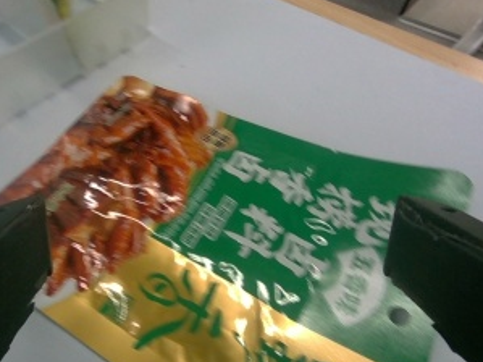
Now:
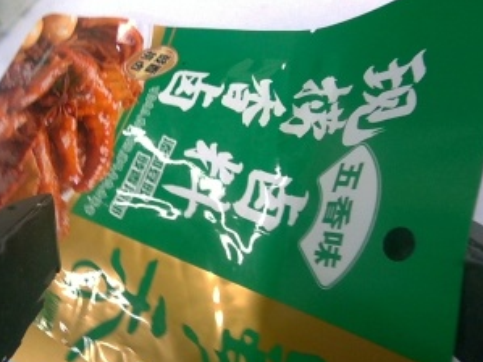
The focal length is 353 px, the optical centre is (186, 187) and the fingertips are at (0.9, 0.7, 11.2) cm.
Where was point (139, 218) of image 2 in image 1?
[205, 251]
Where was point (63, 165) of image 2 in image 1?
[143, 198]
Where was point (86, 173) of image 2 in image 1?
[163, 209]
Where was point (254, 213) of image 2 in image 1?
[289, 263]
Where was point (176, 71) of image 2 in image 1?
[237, 151]
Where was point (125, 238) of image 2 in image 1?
[192, 263]
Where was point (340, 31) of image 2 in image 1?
[354, 161]
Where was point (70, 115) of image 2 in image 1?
[149, 161]
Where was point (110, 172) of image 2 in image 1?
[183, 212]
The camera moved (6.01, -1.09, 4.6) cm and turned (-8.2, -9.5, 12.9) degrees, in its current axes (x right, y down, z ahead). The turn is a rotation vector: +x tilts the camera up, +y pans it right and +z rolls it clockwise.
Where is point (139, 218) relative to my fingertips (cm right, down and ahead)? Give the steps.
Same point in image 1: (205, 251)
Lens distortion: small
Without the rotation = (205, 251) rotated by (8.2, 9.5, -12.9) degrees = (272, 189)
Shift in x = 272 − 139 = 133 px
Pixels from centre = 272 − 186 = 86 px
Depth = (focal length × move right − pixels from centre × move ahead) / shift = (353 × 6.01 − 86 × 4.6) / 133 = (2121.53 − 395.6) / 133 = 1725.93 / 133 = 13.0 cm
Right of the camera = (x − centre x) × depth / focal length = (139 − 186) × 13.0 / 353 = -1.7 cm
Down from the camera = (y − centre y) × depth / focal length = (218 − 187) × 13.0 / 353 = 1.1 cm
Offset = (right, down, depth) − fingertips = (-1.7, 1.1, 13.0) − (0.9, 0.7, 11.2) = (-2.6, 0.4, 1.8) cm
Would the fingertips close on that exact spot? maybe
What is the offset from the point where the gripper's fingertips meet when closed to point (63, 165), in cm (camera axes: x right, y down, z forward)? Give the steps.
Same point in image 1: (143, 198)
Lens distortion: small
Without the rotation = (143, 198) rotated by (8.2, 9.5, -12.9) degrees = (199, 150)
Shift in x = 199 − 63 = 136 px
Pixels from centre = 199 − 186 = 13 px
Depth = (focal length × move right − pixels from centre × move ahead) / shift = (353 × 6.01 − 13 × 4.6) / 136 = (2121.53 − 59.8) / 136 = 2061.73 / 136 = 15.2 cm
Right of the camera = (x − centre x) × depth / focal length = (63 − 186) × 15.2 / 353 = -5.3 cm
Down from the camera = (y − centre y) × depth / focal length = (165 − 187) × 15.2 / 353 = -0.9 cm
Offset = (right, down, depth) − fingertips = (-5.3, -0.9, 15.2) − (0.9, 0.7, 11.2) = (-6.2, -1.6, 4.0) cm
Would the fingertips close on that exact spot? no
